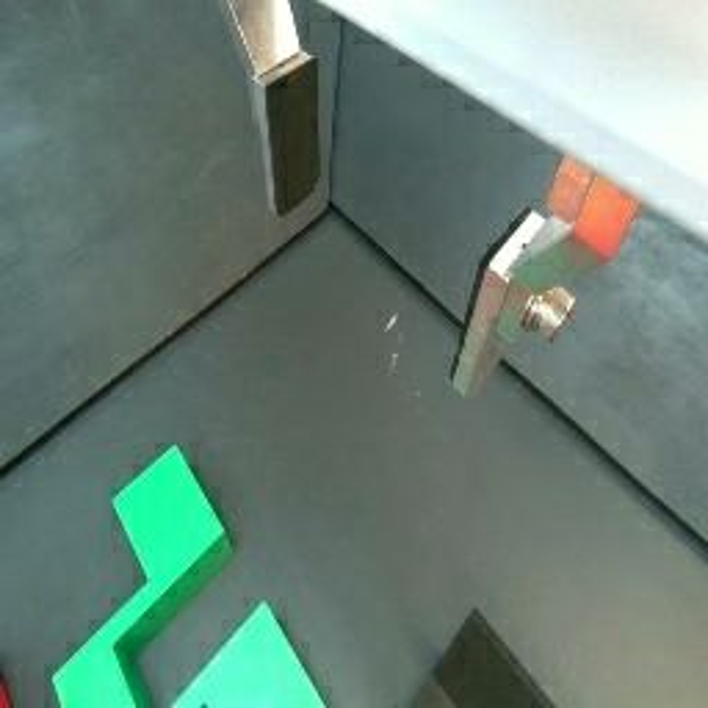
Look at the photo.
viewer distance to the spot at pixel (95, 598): 27.0 centimeters
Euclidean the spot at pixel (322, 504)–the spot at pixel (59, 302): 22.3 centimeters
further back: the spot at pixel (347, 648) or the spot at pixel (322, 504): The spot at pixel (322, 504)
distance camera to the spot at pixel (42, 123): 30.6 centimeters
